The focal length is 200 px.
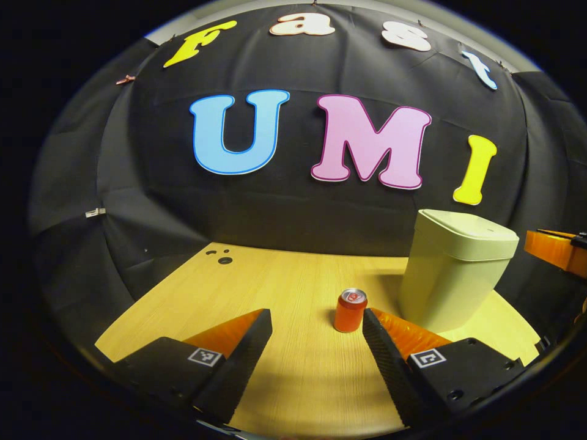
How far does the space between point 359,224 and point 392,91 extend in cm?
52.3

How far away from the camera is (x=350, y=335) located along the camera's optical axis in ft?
1.13

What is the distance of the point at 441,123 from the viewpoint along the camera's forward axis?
0.42 meters

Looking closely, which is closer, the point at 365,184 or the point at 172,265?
the point at 365,184

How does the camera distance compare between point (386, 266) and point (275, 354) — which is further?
point (386, 266)

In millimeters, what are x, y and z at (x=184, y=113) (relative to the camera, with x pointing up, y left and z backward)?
(417, 390, -507)

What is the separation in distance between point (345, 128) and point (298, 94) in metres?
0.19

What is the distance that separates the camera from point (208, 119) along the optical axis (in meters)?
0.51

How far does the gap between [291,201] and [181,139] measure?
464 millimetres

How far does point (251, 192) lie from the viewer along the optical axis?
615 mm

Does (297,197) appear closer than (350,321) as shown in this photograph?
No

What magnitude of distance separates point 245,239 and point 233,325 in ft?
2.01

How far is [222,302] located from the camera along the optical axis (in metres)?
0.44

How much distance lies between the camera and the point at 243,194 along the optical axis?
2.039ft

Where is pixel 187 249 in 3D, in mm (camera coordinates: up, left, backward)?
(-135, 449, -729)

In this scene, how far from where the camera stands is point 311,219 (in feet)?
2.10

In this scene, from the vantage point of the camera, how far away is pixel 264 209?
642 mm
